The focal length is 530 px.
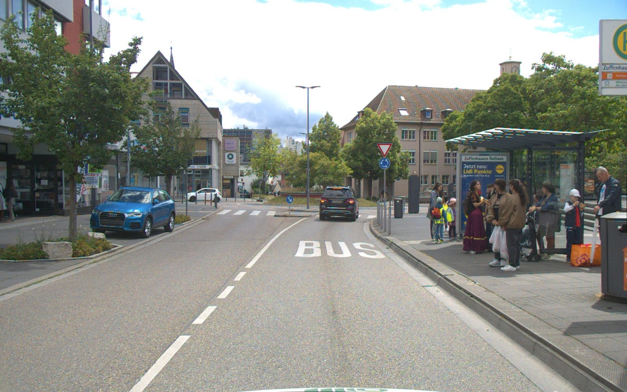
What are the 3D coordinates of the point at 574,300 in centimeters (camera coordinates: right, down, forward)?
(322, 129, 664)

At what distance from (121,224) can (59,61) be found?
5.58 m

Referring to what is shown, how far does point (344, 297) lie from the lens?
25.4ft

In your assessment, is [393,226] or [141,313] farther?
[393,226]

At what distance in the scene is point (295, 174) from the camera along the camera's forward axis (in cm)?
5011

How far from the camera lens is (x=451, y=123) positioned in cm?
7496

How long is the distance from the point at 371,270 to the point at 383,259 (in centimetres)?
189

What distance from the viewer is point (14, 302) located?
7.71 m

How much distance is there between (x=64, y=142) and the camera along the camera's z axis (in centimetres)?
1214

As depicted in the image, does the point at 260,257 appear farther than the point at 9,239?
No

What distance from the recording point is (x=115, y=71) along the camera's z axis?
13.6 metres

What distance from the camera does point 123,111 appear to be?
12.9 m

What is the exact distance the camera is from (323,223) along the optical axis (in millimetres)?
24941

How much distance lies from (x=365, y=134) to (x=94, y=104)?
61.4m

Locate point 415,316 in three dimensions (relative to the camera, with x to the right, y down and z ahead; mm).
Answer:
(1242, 1511, 6785)

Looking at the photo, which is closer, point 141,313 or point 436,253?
point 141,313

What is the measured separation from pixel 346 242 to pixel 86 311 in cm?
1036

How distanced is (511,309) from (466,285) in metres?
1.73

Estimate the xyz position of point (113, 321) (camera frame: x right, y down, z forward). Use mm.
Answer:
(-2492, 1488, 6409)

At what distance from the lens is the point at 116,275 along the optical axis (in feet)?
32.8

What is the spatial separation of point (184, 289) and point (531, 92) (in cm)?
2476

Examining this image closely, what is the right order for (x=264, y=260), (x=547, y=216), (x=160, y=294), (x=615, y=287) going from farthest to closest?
(x=264, y=260)
(x=547, y=216)
(x=160, y=294)
(x=615, y=287)

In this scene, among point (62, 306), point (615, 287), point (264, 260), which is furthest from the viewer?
point (264, 260)
